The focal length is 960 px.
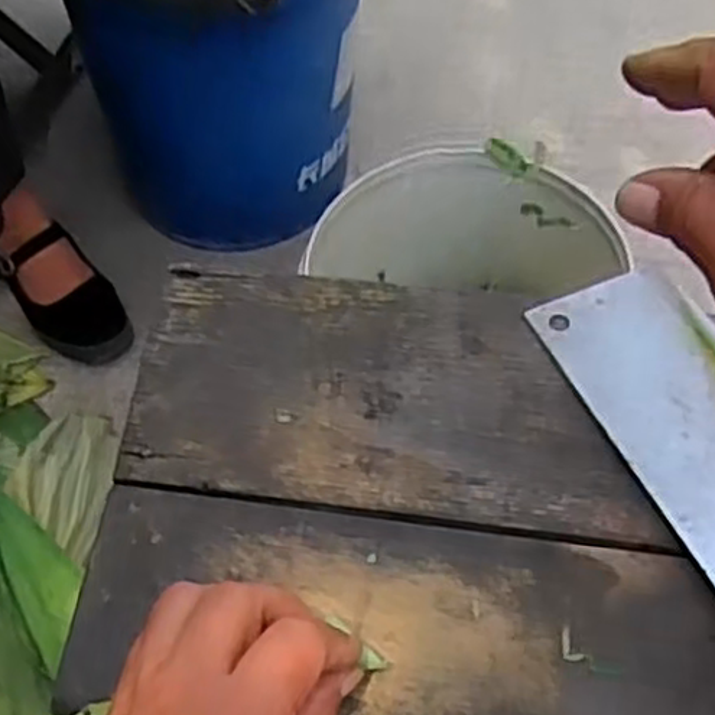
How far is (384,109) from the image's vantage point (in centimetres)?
132.1

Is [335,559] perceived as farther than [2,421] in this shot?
No

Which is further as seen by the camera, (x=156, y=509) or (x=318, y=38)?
(x=318, y=38)

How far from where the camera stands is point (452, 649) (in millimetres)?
396

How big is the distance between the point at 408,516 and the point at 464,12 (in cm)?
114.0

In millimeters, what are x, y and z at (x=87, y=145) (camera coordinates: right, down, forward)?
(-364, -276, 1316)

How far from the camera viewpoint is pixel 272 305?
0.50m

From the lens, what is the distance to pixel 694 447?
0.45 m

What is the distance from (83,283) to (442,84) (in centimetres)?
56.8

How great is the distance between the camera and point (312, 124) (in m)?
1.06

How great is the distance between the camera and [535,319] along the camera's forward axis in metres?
0.50

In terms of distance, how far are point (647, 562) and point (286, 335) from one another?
0.20 m

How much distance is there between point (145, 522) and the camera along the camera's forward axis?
1.403 ft

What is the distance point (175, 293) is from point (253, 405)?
0.263ft

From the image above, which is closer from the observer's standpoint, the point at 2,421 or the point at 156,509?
the point at 156,509

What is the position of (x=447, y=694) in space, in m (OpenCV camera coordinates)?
(0.037, 0.140, 0.385)

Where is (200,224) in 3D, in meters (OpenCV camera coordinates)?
(-0.187, -0.149, 1.145)

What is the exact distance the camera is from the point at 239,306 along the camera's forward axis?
19.73 inches

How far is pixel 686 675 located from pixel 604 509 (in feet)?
0.27

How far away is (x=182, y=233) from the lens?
1.15 meters

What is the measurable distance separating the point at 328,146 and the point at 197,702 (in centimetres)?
87.6
